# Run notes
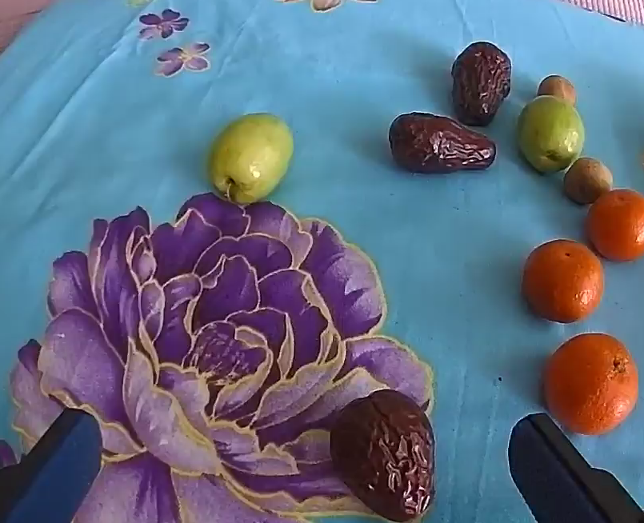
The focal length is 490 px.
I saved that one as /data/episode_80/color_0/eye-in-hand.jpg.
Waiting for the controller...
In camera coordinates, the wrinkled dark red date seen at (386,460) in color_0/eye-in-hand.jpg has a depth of fourteen centimetres.
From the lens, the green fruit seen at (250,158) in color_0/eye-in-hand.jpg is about twenty-two centimetres away.
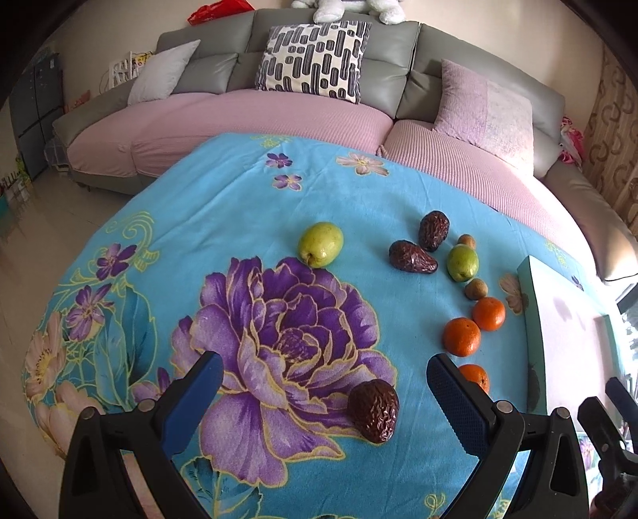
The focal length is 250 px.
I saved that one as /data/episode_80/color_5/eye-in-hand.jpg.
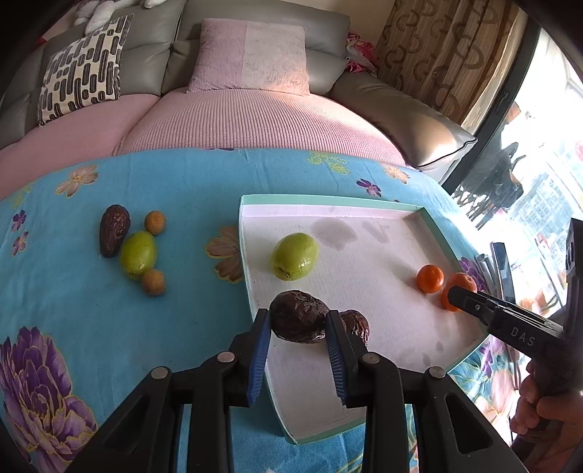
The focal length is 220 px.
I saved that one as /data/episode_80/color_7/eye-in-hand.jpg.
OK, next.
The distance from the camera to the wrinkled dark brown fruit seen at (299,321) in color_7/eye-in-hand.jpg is twelve centimetres.
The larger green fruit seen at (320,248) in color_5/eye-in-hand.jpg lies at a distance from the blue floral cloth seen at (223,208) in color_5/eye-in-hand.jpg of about fourteen centimetres.
